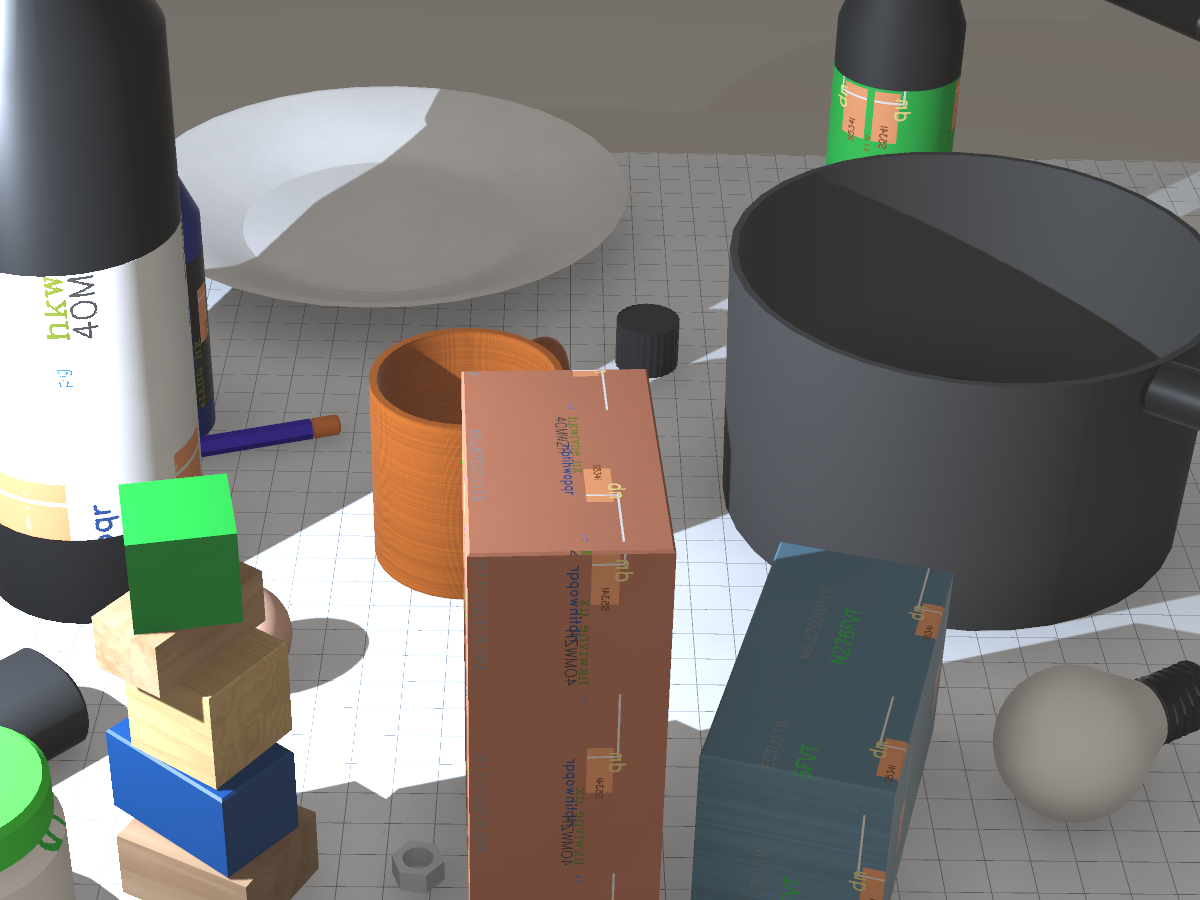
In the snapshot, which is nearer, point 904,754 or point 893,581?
point 904,754

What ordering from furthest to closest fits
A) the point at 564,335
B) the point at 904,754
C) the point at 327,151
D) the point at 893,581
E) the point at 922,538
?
1. the point at 327,151
2. the point at 564,335
3. the point at 922,538
4. the point at 893,581
5. the point at 904,754

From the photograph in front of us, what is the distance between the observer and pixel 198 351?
1018 mm

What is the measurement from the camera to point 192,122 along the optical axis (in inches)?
120.24

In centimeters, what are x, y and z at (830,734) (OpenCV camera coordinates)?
(7.5, 9.2, 76.5)

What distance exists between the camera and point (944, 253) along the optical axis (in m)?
1.061

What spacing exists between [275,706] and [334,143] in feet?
1.852

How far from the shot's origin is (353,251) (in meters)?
1.181

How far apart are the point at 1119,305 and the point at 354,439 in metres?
0.341

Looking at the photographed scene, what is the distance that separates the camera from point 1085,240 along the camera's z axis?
1.033 meters

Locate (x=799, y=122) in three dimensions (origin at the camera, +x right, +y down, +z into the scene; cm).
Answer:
(26.2, -43.1, 309.7)

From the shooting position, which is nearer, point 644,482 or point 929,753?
point 644,482

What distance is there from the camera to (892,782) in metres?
0.745

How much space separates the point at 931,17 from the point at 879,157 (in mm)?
89

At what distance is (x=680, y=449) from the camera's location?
3.418 ft

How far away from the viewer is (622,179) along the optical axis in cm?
121.0

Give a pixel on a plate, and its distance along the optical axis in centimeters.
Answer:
[395, 195], 123.4 centimeters

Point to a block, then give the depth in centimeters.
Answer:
[203, 809], 76.1 centimeters

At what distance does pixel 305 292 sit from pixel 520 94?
2.058 meters
